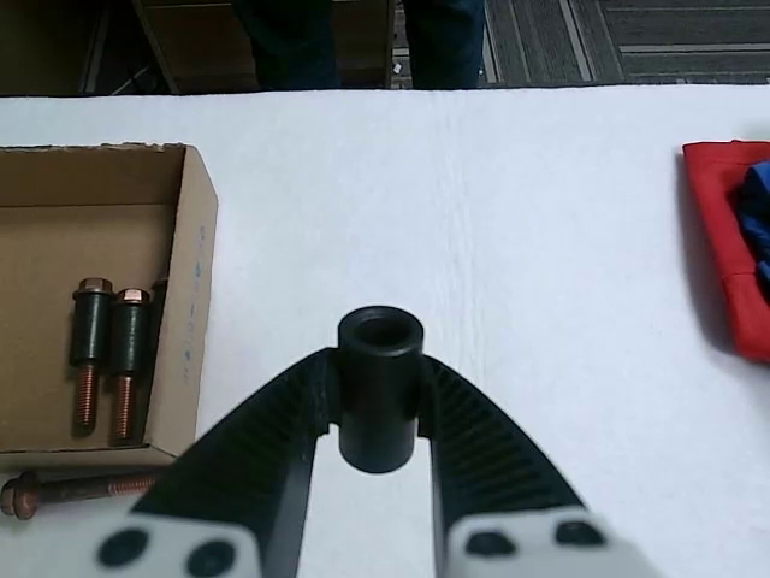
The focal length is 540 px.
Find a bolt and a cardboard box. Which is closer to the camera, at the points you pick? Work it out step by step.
Bolt: pixel (92, 298), depth ≈ 28.3 cm
Cardboard box: pixel (124, 213), depth ≈ 32.8 cm
Comparison: 28.3 < 32.8
Answer: bolt
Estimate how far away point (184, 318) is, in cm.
26.2
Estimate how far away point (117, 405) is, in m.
0.268
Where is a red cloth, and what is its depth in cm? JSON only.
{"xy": [717, 165], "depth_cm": 34.1}
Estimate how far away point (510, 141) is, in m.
0.359
